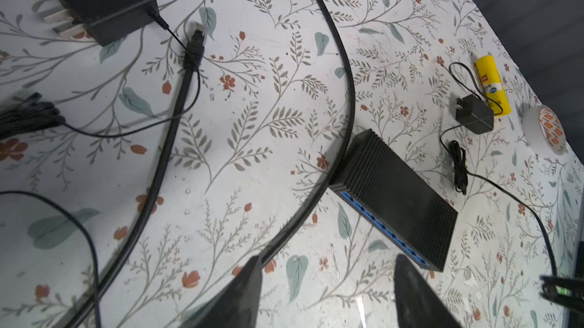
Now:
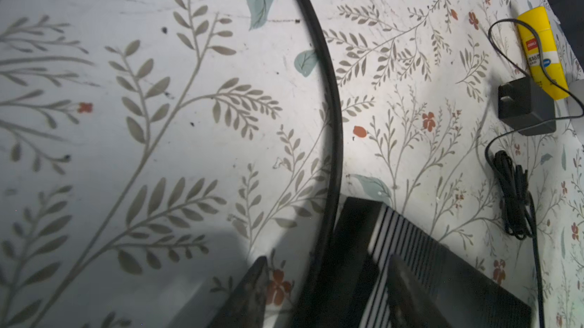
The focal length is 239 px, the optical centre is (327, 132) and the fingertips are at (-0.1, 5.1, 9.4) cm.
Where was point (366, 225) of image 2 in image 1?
[363, 138]
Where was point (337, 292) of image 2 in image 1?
[348, 162]
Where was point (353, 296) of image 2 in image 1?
[353, 166]
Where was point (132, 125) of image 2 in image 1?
[275, 86]
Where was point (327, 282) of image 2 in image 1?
[344, 162]
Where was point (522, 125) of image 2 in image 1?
[466, 121]
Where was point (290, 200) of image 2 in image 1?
[329, 128]
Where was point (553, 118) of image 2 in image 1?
[492, 121]
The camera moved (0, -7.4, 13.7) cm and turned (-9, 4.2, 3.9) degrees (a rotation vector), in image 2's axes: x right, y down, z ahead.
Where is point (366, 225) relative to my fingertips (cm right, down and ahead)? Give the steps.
Match in image 1: (363, 138)
Lens distortion: small
Without the rotation = (363, 138) rotated by (9, -4.2, -3.9) degrees = (345, 99)
Disparity in y = 99 − 225 = -126 px
Pixels from centre = 99 − 132 = -33 px
Depth = (focal length × move down − pixels from centre × move ahead) ÷ disparity = (239 × (-7.4) − (-33) × 13.7) ÷ (-126) = (-1768.6 − (-452.1)) ÷ (-126) = -1316.5 ÷ (-126) = 10.4 cm
Right of the camera ≈ 1.7 cm
Down from the camera ≈ 3.8 cm
From the fingertips = (right, down, depth) − fingertips = (1.7, 3.8, 10.4) − (-0.1, 5.1, 9.4) = (1.8, -1.3, 1.0) cm
Between the fingers? no
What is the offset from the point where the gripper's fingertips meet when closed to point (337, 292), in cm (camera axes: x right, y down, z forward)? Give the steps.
Match in image 1: (348, 162)
Lens distortion: small
Without the rotation = (348, 162) rotated by (9, -4.2, -3.9) degrees = (331, 123)
Disparity in y = 123 − 292 = -169 px
Pixels from centre = 123 − 132 = -9 px
Depth = (focal length × move down − pixels from centre × move ahead) ÷ disparity = (239 × (-7.4) − (-9) × 13.7) ÷ (-169) = (-1768.6 − (-123.3)) ÷ (-169) = -1645.3 ÷ (-169) = 9.7 cm
Right of the camera ≈ 0.4 cm
Down from the camera ≈ 6.1 cm
From the fingertips = (right, down, depth) − fingertips = (0.4, 6.1, 9.7) − (-0.1, 5.1, 9.4) = (0.5, 1.0, 0.3) cm
Between the fingers? maybe
